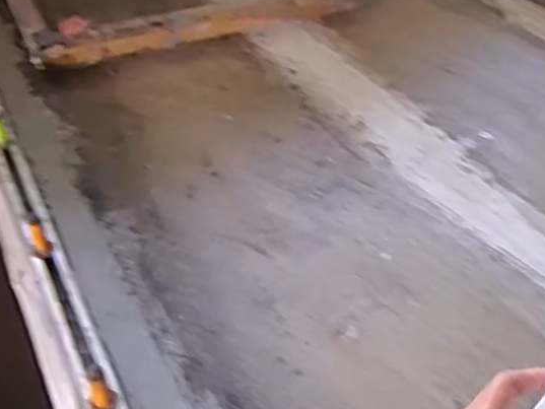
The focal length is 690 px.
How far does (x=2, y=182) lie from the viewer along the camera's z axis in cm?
74.0

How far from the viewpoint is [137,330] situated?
62.7 centimetres

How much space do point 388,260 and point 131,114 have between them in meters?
0.394

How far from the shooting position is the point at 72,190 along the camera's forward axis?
0.774 m

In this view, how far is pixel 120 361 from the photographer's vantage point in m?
0.593

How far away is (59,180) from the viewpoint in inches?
31.07

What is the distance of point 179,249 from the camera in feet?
2.336

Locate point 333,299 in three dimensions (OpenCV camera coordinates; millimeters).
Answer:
(58, 91, 653)

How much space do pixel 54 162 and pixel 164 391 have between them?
34.2 centimetres

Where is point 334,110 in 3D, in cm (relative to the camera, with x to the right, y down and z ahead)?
(8.1, -12.3, 90.2)

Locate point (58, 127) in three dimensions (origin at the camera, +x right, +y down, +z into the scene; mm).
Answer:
(-264, -95, 866)

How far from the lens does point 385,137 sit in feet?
2.819

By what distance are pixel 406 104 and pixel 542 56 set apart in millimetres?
242

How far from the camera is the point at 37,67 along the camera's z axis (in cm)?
94.8

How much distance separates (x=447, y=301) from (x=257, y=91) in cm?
41.7

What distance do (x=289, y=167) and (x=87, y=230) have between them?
23.7 centimetres

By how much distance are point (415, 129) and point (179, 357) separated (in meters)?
0.432

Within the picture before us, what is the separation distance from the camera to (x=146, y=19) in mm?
1004
